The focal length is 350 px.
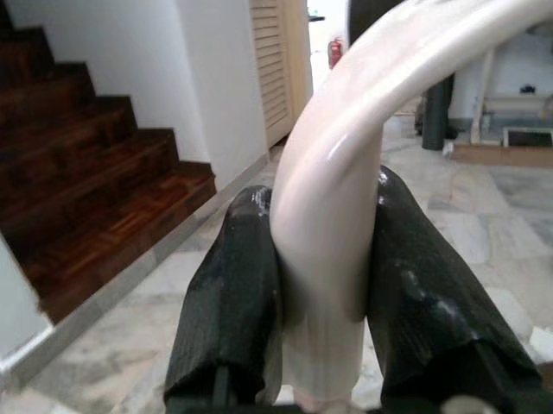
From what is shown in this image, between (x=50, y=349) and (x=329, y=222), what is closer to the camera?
(x=329, y=222)

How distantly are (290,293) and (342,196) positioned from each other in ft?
0.08

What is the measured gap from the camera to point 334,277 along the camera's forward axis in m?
0.07

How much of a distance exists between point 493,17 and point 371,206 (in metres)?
0.05

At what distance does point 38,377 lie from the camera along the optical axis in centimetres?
96.4

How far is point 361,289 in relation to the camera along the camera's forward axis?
74 mm

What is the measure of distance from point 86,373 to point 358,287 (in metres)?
1.13

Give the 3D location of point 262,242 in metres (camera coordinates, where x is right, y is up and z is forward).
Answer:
(-0.003, -0.008, 0.066)

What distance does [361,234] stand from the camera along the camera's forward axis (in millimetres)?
63

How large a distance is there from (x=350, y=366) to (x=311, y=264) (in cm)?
4.7

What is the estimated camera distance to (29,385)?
3.102 feet

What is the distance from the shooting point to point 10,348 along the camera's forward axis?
92.0cm

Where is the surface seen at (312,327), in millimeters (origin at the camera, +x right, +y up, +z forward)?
(8, -27, 75)

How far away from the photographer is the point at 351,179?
0.06 metres

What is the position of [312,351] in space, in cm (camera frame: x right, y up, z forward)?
(0.8, -3.4, 8.0)

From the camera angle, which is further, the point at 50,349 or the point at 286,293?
the point at 50,349

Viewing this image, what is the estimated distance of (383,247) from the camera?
6.5 centimetres

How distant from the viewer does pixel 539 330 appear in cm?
91.5

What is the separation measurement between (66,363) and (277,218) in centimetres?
119.9

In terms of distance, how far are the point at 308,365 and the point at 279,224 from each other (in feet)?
0.13
